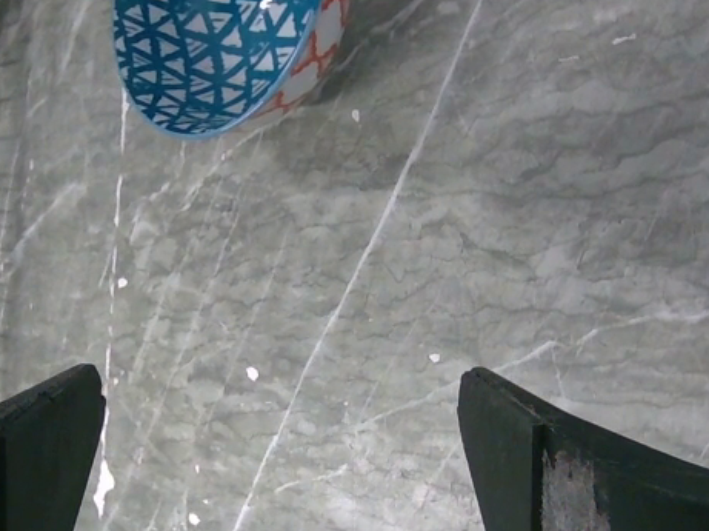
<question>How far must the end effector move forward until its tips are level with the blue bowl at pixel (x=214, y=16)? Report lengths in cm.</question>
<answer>20.2</answer>
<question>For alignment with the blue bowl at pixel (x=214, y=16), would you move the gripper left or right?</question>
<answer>left</answer>
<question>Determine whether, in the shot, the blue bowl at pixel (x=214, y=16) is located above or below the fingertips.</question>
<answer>above</answer>
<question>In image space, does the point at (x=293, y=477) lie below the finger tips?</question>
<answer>yes</answer>
